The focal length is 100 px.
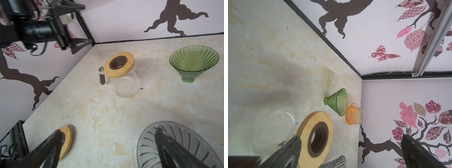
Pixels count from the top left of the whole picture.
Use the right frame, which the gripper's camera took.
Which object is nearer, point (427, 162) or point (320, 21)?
point (427, 162)

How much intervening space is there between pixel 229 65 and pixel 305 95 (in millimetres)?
178

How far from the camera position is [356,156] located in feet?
2.369

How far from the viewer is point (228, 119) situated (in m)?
0.202

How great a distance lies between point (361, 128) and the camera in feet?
2.769

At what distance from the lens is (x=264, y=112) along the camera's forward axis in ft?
0.815

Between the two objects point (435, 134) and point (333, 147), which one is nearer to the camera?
point (333, 147)

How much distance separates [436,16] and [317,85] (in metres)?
0.465

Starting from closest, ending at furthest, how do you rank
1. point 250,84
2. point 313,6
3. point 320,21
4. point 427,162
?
point 427,162, point 250,84, point 313,6, point 320,21

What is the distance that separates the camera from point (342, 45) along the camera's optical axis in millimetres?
533

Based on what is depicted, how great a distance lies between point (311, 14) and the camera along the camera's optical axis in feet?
1.214

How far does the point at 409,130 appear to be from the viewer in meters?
0.678

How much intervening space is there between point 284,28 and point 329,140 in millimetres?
289

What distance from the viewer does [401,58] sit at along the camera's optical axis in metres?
0.605

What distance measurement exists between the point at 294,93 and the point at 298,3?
25.9cm

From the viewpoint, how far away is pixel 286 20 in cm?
29.3

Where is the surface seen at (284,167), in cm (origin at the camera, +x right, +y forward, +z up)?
(-4.0, 8.3, -5.8)

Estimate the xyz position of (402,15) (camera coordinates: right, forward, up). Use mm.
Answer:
(221, 339, 223)

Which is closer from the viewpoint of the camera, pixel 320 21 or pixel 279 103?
pixel 279 103

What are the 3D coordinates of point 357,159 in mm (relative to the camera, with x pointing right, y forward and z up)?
(142, 807, -550)

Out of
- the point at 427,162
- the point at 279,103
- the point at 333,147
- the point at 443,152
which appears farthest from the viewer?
the point at 443,152

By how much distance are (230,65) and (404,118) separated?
86.9 cm

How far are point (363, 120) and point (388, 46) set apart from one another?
407 mm
